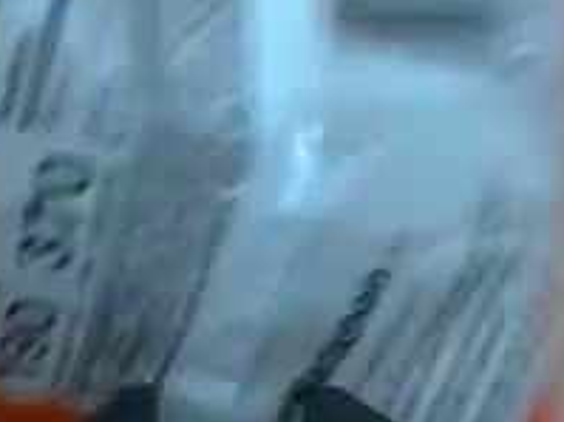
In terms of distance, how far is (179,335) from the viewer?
9.7 centimetres

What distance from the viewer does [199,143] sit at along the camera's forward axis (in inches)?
3.80

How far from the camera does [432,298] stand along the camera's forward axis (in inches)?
4.14

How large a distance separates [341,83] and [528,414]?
0.046 meters

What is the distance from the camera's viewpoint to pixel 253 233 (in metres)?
0.097

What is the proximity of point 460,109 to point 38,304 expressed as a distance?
2.05 inches

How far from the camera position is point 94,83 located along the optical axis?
9.5 centimetres

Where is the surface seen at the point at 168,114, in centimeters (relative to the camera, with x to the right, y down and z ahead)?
(-1.2, -1.0, 9.7)

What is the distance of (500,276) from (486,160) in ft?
0.044

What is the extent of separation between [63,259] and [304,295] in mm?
26

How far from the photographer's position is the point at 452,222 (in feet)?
0.347

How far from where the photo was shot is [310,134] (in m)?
0.100

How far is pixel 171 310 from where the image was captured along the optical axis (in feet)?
0.316

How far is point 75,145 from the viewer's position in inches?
3.66

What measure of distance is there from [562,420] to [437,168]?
6.2cm

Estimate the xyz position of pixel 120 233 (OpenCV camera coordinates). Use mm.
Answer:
(-17, 2, 95)

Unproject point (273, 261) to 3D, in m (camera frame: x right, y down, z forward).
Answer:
(-0.001, 0.005, 0.098)
